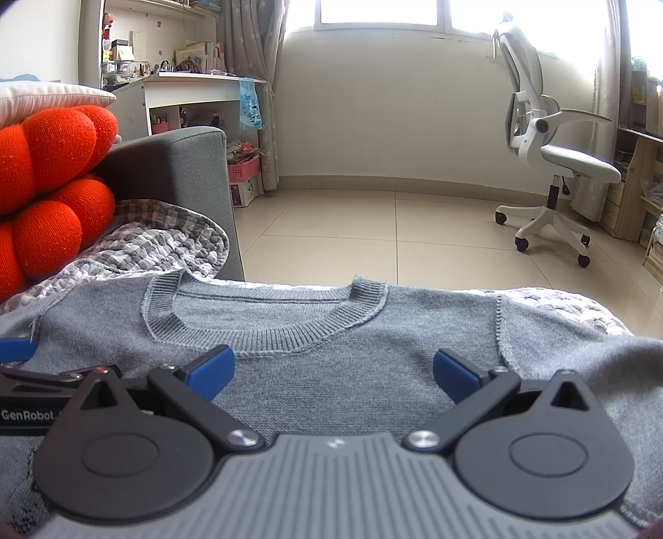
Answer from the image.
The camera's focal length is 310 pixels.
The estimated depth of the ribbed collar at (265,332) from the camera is 191 mm.
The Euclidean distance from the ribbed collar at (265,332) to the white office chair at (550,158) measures 1239 mm.
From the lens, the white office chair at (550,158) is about 907 mm away.
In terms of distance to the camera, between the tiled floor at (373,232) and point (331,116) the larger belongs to point (331,116).
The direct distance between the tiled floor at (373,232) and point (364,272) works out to 327 mm.
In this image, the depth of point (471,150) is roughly 1640 mm.
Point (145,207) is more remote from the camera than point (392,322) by 249 mm.
